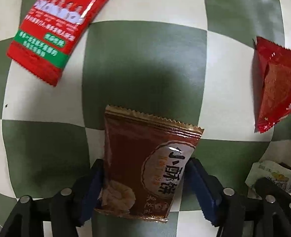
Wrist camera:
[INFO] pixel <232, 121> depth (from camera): 0.10 m.
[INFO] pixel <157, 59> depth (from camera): 0.10 m.
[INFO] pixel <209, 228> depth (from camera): 0.12 m.
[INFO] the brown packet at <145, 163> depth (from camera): 0.10 m.
